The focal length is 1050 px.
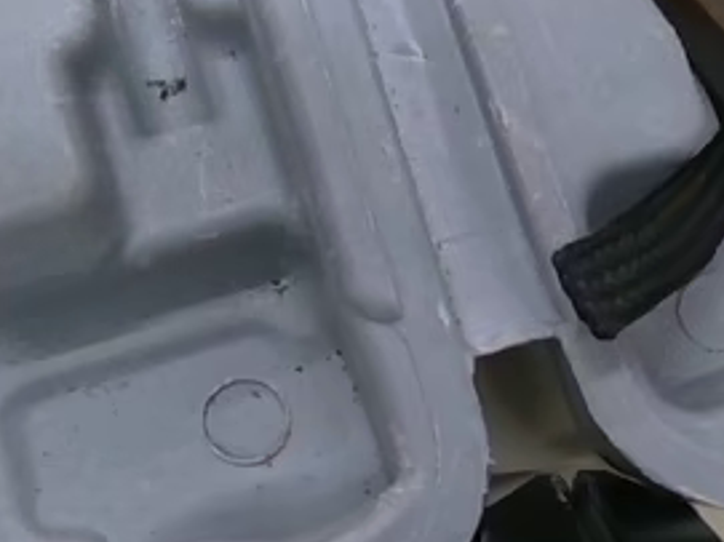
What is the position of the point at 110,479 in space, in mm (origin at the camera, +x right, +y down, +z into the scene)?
(-22, 19, 95)

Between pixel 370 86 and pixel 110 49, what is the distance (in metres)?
0.023

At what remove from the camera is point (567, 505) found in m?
0.085

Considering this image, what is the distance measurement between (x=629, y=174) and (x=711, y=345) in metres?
0.020

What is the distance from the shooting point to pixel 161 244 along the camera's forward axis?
0.093 m

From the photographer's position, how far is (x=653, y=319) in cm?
9.6

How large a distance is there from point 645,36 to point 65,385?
0.060 m

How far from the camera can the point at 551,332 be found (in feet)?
0.278

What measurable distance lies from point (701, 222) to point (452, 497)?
0.107ft

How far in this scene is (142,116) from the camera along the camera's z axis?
0.096 metres

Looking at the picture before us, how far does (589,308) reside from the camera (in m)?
0.083

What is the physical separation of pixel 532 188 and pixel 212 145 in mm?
28

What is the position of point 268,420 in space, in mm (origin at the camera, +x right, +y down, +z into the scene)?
(-8, 14, 95)

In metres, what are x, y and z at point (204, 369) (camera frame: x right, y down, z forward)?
(-0.014, 0.009, 0.097)

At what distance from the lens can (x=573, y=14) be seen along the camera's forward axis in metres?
0.093

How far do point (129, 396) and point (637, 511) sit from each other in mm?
46

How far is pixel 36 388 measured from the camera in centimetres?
9.8

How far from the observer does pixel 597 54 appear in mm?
92
